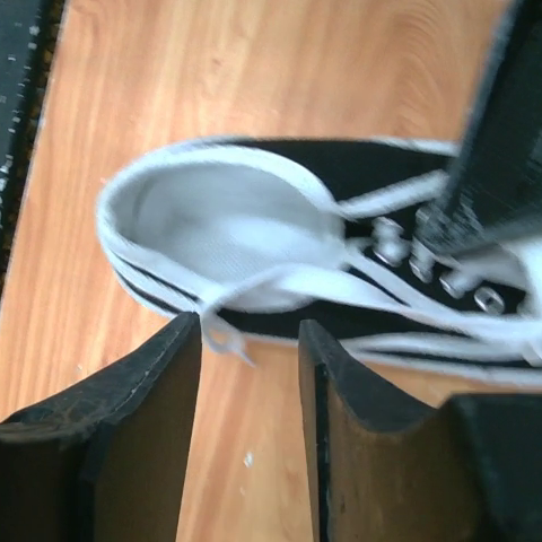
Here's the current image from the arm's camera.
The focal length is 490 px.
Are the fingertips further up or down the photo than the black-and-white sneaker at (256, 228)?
down
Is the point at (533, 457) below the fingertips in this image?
yes
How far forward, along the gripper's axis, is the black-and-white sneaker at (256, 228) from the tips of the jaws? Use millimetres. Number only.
44
